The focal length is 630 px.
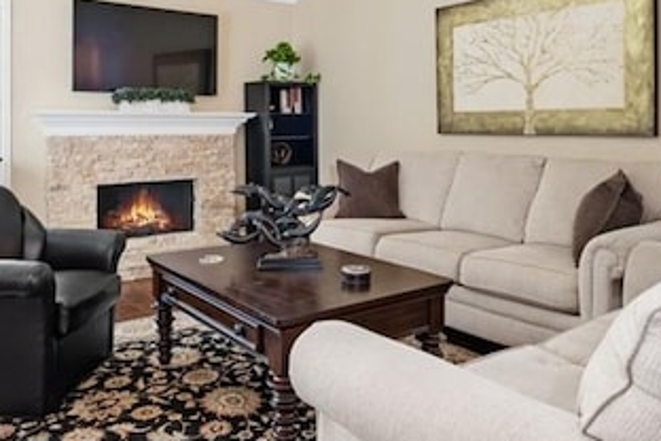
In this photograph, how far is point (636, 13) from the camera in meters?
3.32

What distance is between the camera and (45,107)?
15.1 ft

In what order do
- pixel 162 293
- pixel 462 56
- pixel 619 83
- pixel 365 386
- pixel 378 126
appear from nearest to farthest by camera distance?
1. pixel 365 386
2. pixel 162 293
3. pixel 619 83
4. pixel 462 56
5. pixel 378 126

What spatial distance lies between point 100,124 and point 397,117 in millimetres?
2248

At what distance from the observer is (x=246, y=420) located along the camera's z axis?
246 cm

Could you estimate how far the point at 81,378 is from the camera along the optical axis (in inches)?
110

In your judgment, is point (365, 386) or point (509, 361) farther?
point (509, 361)

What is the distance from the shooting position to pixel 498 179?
380 cm

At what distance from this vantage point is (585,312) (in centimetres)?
268

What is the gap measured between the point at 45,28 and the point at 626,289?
4189mm

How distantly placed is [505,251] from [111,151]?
3.03 m

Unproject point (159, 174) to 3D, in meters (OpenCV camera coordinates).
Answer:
(-1.36, -0.38, 5.00)

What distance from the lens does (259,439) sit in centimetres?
232

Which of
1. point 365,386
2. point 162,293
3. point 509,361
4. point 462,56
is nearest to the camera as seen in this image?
point 365,386

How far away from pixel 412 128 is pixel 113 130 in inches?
89.3

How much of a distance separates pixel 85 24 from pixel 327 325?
4.08 meters

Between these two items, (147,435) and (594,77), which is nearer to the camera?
(147,435)

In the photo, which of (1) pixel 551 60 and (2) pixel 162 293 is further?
(1) pixel 551 60

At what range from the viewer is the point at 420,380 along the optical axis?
1.15m

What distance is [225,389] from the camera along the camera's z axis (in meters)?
2.74

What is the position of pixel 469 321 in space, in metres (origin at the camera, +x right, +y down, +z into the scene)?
(0.68, 0.48, 3.20)

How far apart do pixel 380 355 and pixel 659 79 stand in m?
2.83

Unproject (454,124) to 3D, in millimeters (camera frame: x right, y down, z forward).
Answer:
(858, -685, 4358)
